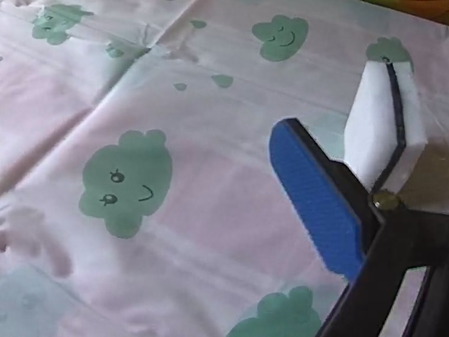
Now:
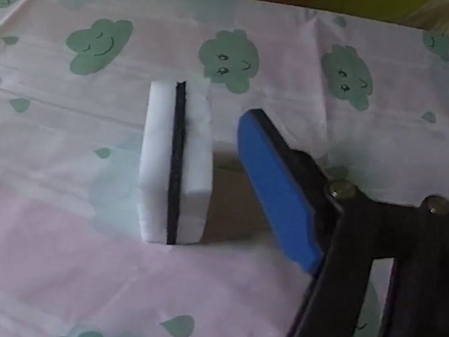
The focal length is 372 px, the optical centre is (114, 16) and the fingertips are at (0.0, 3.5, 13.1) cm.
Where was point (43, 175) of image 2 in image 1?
[252, 145]
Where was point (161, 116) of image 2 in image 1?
[382, 86]
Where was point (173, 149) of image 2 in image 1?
[395, 113]
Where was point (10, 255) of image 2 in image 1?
[224, 217]
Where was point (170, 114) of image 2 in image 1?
[388, 86]
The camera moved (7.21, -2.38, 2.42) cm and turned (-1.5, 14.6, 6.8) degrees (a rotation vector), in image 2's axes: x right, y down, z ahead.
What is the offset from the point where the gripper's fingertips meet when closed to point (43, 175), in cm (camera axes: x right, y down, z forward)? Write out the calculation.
In image 1: (252, 145)
Lens distortion: too large to triangulate
Depth ≈ 18.2 cm
Right of the camera ≈ -3.8 cm
Down from the camera ≈ 8.4 cm
Offset = (right, down, depth) - fingertips = (-3.8, 8.4, 18.2) - (0.0, 3.5, 13.1) = (-3.8, 4.9, 5.1) cm
Would the fingertips close on that exact spot? no
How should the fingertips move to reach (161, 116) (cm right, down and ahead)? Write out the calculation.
In image 1: (382, 86)
Lens distortion: too large to triangulate
Depth ≈ 14.7 cm
Right of the camera ≈ 1.9 cm
Down from the camera ≈ 4.1 cm
Offset = (right, down, depth) - fingertips = (1.9, 4.1, 14.7) - (0.0, 3.5, 13.1) = (1.9, 0.6, 1.6) cm
Would the fingertips close on that exact spot? maybe
